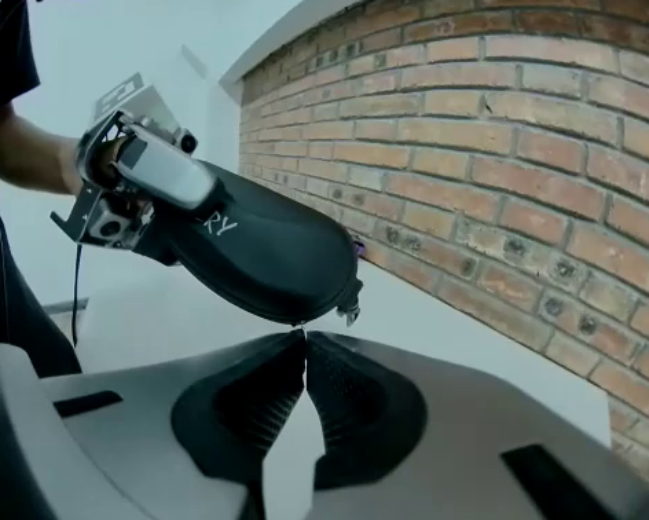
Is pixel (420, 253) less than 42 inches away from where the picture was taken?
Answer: yes
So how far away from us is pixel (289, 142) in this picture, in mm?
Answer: The camera is 697 millimeters from pixel (289, 142).
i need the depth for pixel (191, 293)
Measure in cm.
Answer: It's about 34.7 centimeters away.
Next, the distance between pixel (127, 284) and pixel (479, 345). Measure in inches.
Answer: I'd say 26.4 inches.
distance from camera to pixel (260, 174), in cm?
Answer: About 92.5 centimeters.
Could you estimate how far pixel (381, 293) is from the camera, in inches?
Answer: Its depth is about 17.0 inches.
